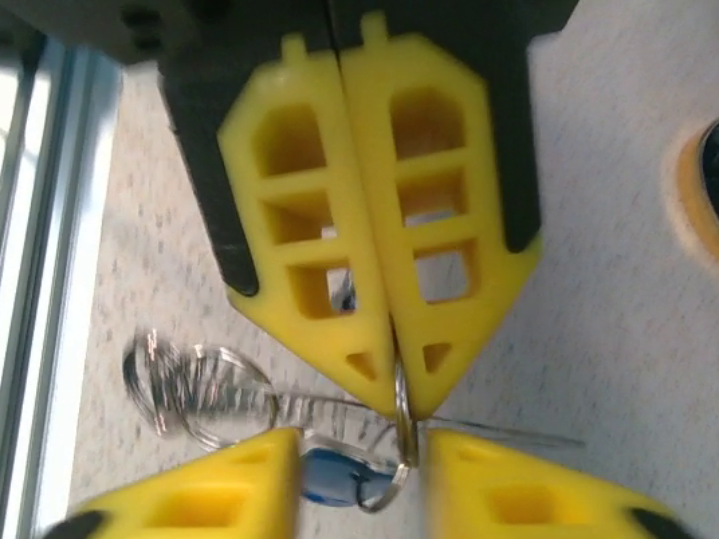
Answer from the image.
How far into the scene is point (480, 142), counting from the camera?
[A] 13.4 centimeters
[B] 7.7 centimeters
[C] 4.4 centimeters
[B] 7.7 centimeters

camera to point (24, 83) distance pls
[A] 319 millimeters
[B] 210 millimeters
[A] 319 millimeters

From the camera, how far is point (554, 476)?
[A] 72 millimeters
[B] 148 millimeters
[A] 72 millimeters

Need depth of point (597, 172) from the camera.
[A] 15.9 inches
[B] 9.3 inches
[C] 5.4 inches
[A] 15.9 inches

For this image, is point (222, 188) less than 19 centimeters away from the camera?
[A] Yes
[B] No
[A] Yes

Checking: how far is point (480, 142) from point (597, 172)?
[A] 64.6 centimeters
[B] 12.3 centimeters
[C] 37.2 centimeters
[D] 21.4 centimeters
[C] 37.2 centimeters

